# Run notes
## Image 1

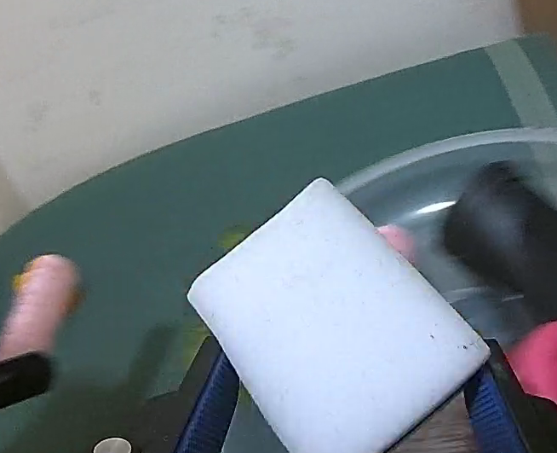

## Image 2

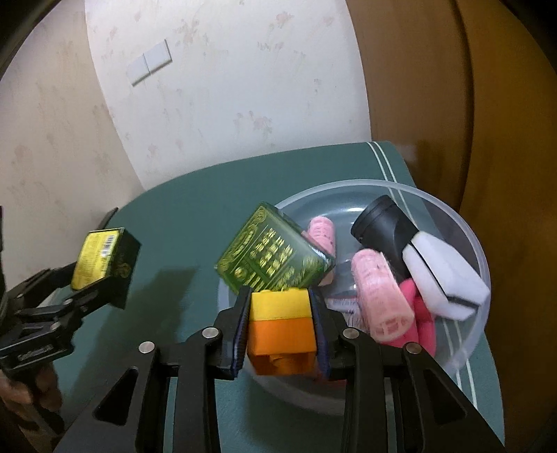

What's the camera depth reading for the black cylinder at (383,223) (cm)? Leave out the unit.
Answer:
15.2
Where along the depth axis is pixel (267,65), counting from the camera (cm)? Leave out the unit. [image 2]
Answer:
41.7
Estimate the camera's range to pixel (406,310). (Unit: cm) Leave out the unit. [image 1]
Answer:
10.4
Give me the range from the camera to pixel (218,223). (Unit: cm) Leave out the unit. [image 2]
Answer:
28.4
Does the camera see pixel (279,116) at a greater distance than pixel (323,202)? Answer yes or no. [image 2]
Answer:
yes
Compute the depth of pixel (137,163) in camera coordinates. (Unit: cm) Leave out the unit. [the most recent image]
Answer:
62.6
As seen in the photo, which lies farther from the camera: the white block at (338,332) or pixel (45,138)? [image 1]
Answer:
pixel (45,138)
